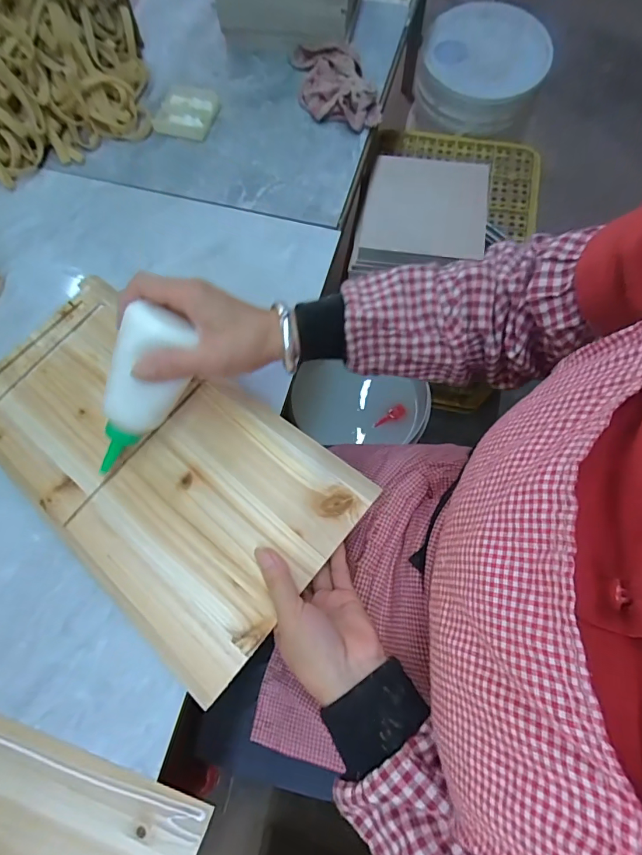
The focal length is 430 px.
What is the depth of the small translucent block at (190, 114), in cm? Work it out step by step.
Opposite edges: (154, 115), (217, 114)
True span: about 8.3 cm
Apparent span = sqrt((217 - 154)^2 + (115 - 114)^2) = 63 px
Depth = focal length * true span / apparent span = 430 * 8.3 / 63 = 56.7 cm
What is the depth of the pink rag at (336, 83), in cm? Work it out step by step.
Opposite edges: (299, 96), (378, 96)
True span: about 10.2 cm
Apparent span = 378 - 299 = 79 px
Depth = focal length * true span / apparent span = 430 * 10.2 / 79 = 55.5 cm
